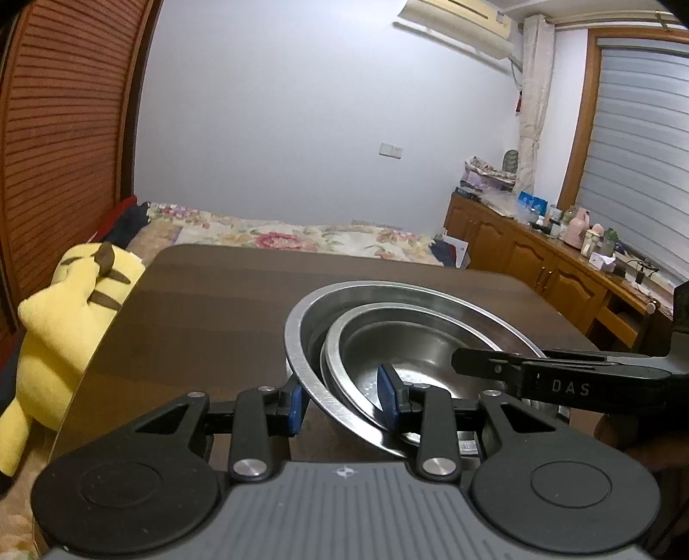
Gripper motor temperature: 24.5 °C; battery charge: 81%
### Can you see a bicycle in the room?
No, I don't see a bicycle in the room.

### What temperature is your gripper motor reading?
My gripper motor is reading 24.5 °C.

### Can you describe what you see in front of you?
I see my gripper at metal bowls nested on a dark table, with a yellow plush toy on the left, a flowery bed behind, and a cluttered wooden cabinet by the window.

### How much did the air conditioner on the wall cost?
I can't tell from the photo how much the air conditioner cost.

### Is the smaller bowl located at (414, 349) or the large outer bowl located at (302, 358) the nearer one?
The large outer bowl

